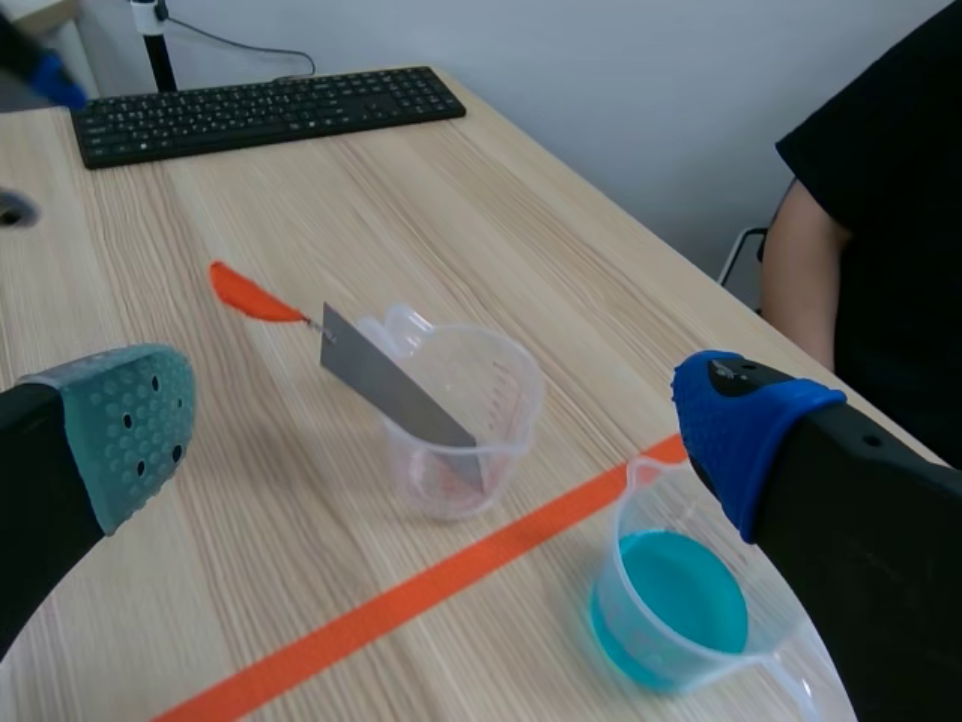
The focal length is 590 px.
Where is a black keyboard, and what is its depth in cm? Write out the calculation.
Position in the image: (158, 127)
Opposite edges: (77, 137), (444, 85)
Apparent span = √((444 − 77)² + (137 − 85)²) = 371 px
True span ≈ 40.7 cm
Distance from the camera = focal length × true span / apparent span = 590 × 40.7 / 371 = 64.7 cm
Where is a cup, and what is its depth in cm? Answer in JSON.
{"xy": [483, 376], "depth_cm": 36.4}
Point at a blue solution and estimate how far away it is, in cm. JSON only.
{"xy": [686, 585], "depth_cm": 32.1}
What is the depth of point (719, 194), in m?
0.884
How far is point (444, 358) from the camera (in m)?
0.354
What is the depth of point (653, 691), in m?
0.303
